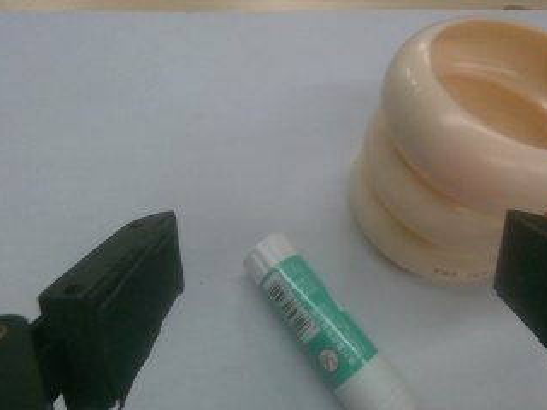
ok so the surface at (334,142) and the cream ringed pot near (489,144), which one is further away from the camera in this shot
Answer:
I'd go with the surface at (334,142).
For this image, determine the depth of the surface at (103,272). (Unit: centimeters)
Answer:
Roughly 6.8 cm.
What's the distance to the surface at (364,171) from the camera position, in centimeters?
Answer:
Looks like 19.0 cm.
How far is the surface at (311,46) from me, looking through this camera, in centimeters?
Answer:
30.0 cm, roughly.
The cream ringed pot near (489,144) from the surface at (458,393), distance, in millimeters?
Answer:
~120 mm
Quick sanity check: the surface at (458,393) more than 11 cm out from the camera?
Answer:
yes
